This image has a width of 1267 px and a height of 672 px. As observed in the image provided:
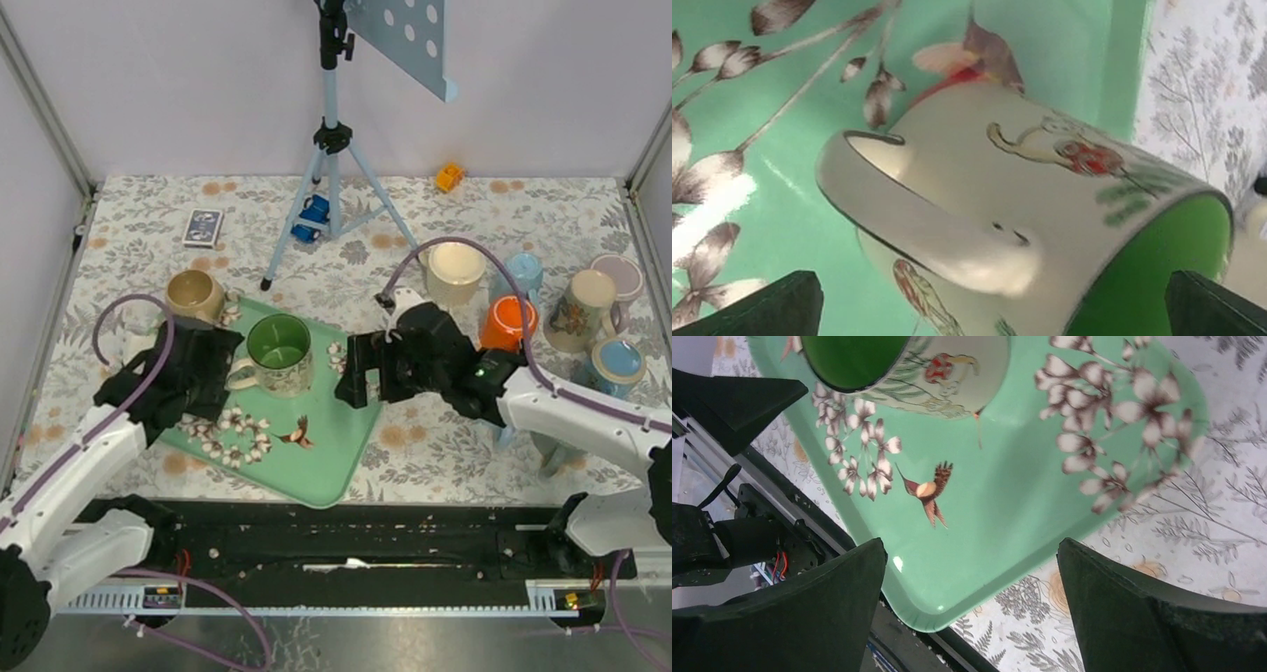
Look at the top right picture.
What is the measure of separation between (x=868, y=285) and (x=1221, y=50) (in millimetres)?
271

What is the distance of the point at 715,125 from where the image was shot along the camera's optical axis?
0.640ft

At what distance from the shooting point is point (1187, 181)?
184mm

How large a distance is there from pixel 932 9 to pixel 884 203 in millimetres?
100

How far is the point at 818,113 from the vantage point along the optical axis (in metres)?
0.216

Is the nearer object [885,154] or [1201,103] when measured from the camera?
[885,154]

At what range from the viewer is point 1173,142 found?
391 millimetres

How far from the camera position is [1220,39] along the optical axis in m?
0.375

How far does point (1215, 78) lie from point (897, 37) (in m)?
0.253

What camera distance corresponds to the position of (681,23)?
0.177 metres

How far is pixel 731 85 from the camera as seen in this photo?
19.3 centimetres

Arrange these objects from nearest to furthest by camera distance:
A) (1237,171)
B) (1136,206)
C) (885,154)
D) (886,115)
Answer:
(1136,206)
(885,154)
(886,115)
(1237,171)

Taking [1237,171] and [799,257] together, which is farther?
[1237,171]

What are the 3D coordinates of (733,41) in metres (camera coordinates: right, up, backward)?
(-0.071, 0.038, -0.188)

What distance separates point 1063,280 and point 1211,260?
9.3cm

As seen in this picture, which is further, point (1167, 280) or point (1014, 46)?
point (1014, 46)

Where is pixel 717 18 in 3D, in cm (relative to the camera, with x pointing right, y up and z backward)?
(-7.4, 4.4, -18.3)

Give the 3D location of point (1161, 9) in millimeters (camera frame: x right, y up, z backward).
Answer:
(105, 86, -324)

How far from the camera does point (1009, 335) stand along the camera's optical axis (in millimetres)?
173

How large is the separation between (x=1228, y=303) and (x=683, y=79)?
0.162 metres

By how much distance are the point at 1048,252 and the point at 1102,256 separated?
16 millimetres

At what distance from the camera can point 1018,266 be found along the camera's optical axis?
0.532 ft

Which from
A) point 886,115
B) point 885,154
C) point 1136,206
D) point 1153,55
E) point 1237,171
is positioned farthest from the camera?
point 1237,171
